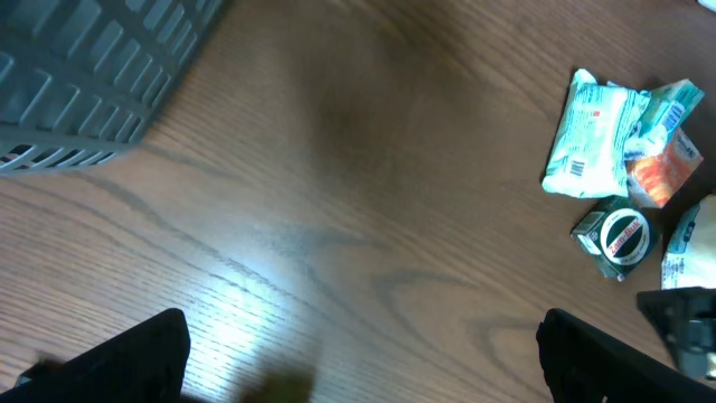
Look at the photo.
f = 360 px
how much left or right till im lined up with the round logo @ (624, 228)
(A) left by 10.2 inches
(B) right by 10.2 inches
(B) right by 10.2 inches
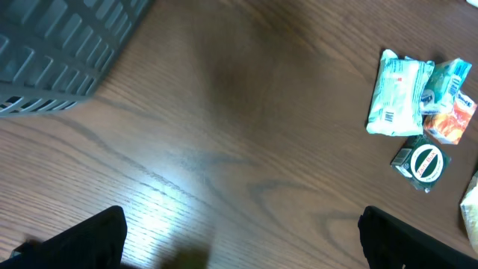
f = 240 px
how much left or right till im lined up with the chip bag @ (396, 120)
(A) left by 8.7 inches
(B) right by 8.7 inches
(B) right by 8.7 inches
